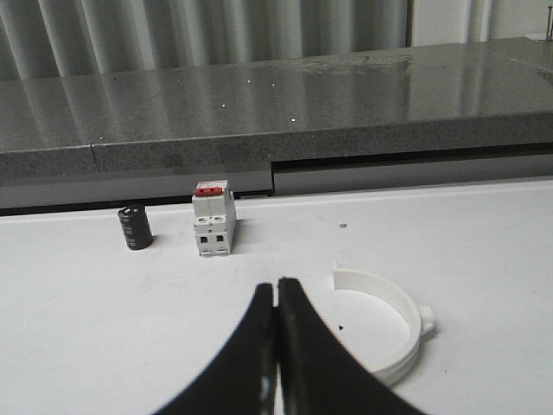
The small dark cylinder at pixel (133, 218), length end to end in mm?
53 millimetres
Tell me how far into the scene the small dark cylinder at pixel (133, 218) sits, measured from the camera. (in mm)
481 millimetres
